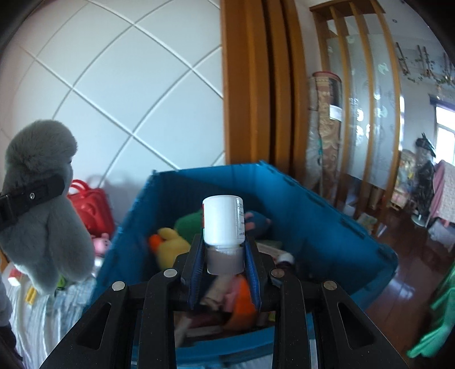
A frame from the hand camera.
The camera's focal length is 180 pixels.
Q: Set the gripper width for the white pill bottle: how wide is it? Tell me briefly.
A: About 0.027 m, judging by the image.
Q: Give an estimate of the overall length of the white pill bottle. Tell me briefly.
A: About 0.052 m, I think.
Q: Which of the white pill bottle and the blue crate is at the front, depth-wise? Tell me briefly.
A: The white pill bottle.
